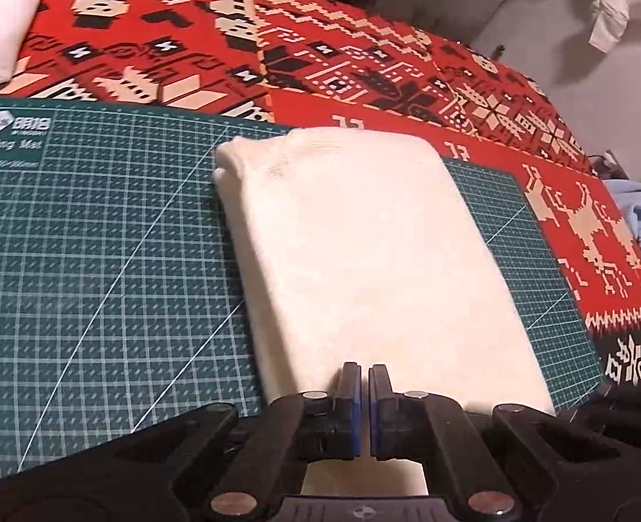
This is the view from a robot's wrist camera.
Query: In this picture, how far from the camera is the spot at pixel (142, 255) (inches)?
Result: 8
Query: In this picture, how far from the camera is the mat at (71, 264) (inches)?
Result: 7
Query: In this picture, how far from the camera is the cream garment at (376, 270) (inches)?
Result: 8
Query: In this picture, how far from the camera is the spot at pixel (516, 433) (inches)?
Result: 3
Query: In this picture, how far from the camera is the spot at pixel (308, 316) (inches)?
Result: 7
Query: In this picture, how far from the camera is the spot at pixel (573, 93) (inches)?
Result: 53
